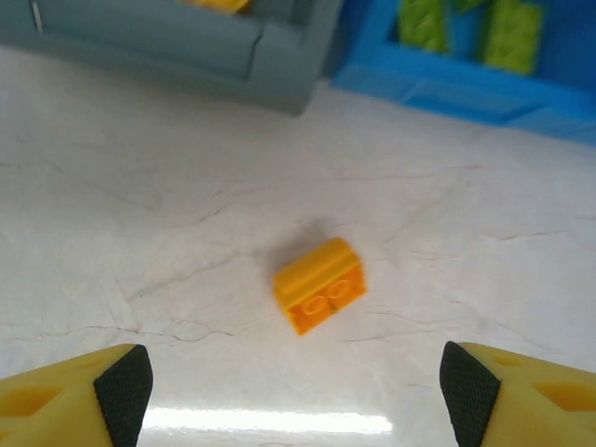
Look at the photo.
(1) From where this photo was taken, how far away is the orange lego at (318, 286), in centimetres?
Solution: Its depth is about 18.4 cm.
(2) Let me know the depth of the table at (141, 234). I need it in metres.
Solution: Maybe 0.201 m.
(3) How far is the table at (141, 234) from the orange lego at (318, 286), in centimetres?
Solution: They're about 10.2 cm apart.
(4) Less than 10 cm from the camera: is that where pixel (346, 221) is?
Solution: Nope.
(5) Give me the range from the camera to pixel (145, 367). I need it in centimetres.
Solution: Its depth is about 9.1 cm.
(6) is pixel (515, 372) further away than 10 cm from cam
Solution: Nope.
